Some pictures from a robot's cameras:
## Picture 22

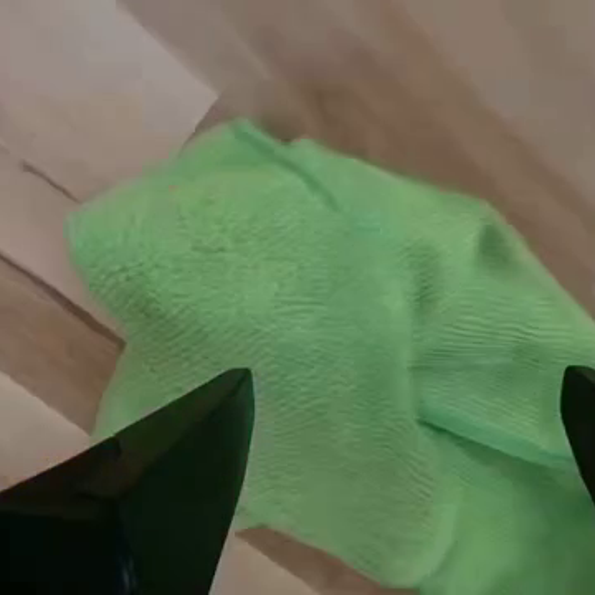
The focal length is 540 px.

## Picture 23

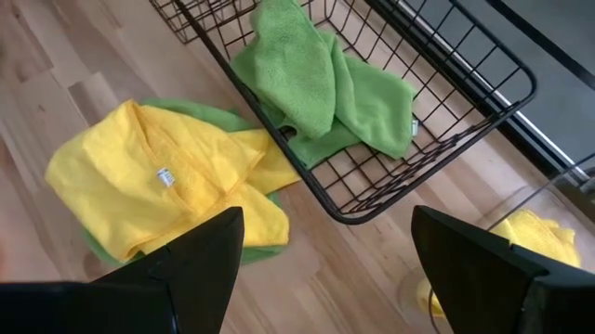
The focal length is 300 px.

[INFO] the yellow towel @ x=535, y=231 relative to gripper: 7.7 inches to the right, 3.5 inches down and 5.2 inches forward
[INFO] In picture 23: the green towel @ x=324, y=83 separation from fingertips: 9.9 inches
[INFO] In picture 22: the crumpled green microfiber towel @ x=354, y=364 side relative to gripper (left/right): Left
